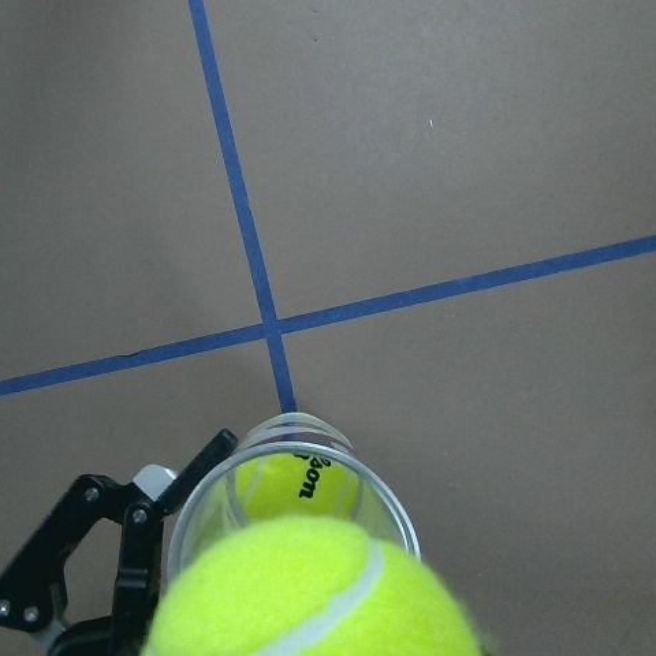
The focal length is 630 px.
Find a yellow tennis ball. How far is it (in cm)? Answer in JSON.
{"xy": [306, 586], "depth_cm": 12.5}
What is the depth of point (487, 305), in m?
0.400
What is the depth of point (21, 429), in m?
0.421
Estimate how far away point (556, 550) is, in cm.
38.2
